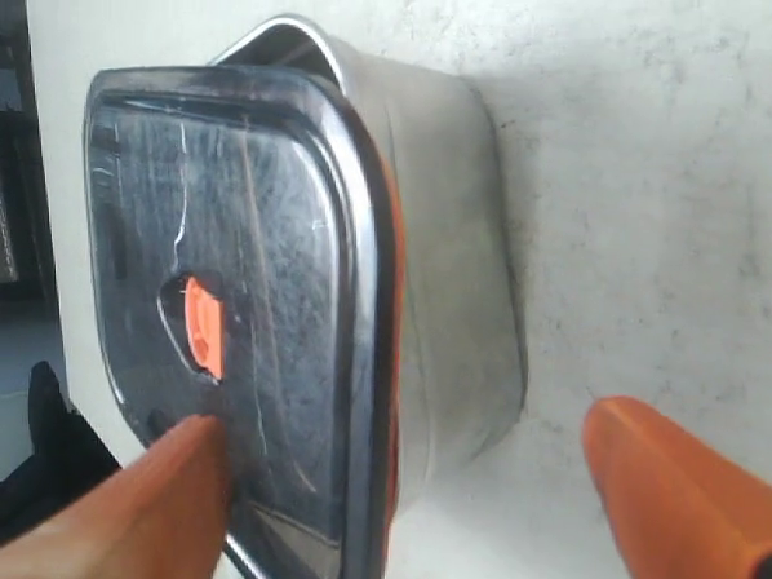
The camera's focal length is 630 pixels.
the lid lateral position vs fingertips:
left 0.026 meters
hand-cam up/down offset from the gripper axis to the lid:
up 0.015 meters
